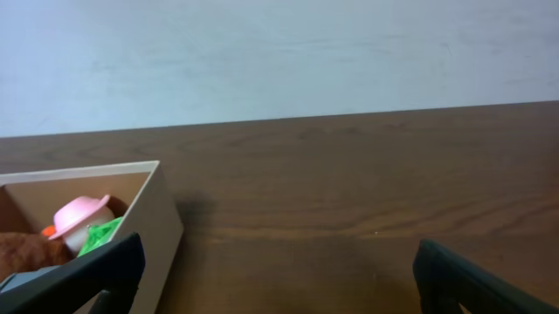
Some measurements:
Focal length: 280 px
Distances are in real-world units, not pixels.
The distance of the spot at pixel <449, 146> from the spot at pixel <115, 224> is about 47.2 cm.
The distance separating the spot at pixel <303, 103> and the spot at pixel <197, 47> is roughly 23.6 cm.
Going straight from the spot at pixel <383, 126> to the spot at pixel <284, 221> covers 29.9 cm.
